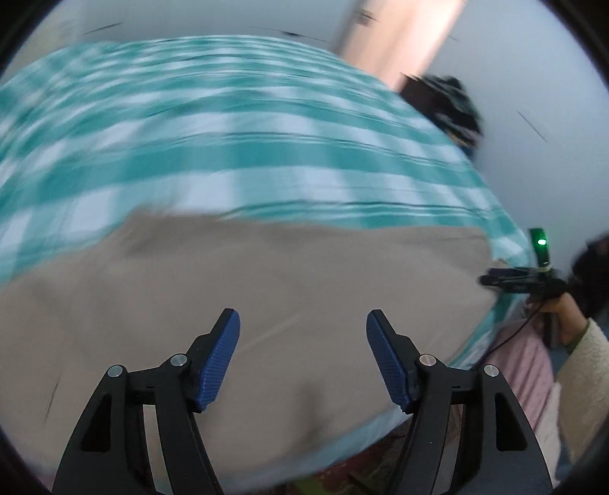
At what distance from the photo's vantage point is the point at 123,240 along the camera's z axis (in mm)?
194

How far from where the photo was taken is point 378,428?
0.561 ft

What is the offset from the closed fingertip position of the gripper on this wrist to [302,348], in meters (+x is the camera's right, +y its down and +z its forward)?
(0.001, 0.051, 0.066)

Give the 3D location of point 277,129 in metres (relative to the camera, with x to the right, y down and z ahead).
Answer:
(-0.045, -0.226, 0.392)

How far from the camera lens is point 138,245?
0.638 ft

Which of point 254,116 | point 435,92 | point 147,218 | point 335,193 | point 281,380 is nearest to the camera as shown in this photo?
point 281,380

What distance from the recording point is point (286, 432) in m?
0.143

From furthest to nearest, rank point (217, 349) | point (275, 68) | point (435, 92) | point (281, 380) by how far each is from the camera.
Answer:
point (435, 92) → point (275, 68) → point (281, 380) → point (217, 349)

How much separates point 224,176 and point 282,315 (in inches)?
8.06

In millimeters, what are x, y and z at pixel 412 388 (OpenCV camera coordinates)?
(37, 46, 64)

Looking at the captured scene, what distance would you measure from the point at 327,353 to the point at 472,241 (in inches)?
15.64

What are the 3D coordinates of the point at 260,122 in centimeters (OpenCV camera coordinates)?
(-7.8, -24.2, 39.0)

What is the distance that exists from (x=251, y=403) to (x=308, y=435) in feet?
0.173

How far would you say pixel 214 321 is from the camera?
0.634 feet

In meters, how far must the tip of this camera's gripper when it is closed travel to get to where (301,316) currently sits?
0.091

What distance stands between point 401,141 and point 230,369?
24.95 inches

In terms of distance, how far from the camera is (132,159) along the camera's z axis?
267mm

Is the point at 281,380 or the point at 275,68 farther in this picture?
the point at 275,68

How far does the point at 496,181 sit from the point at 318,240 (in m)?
1.947

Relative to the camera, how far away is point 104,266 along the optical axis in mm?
178

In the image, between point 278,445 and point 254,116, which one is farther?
point 254,116

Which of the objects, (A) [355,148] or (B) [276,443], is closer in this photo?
(B) [276,443]

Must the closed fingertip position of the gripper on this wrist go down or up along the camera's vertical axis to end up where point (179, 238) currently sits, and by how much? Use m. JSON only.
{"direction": "up", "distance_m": 0.048}

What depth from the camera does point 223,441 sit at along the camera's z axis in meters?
0.127

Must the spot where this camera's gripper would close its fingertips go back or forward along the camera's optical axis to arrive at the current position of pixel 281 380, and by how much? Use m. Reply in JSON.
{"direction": "forward", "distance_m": 0.043}

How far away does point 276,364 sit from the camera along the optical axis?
0.599ft

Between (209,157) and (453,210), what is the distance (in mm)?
497
